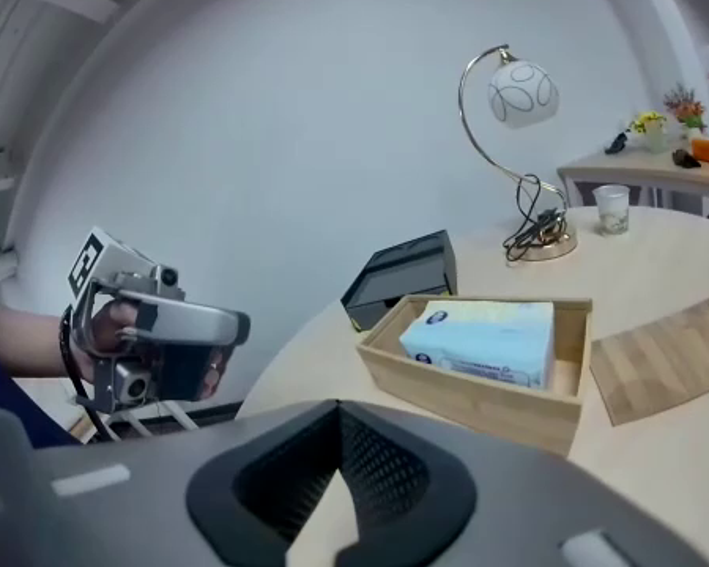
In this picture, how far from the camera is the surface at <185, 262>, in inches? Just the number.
45.8
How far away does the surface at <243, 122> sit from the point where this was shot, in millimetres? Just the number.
950
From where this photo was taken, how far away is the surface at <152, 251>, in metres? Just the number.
1.133
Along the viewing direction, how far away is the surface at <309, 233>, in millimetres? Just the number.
1140
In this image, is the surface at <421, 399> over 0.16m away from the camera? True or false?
True.
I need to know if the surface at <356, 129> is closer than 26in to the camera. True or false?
False.
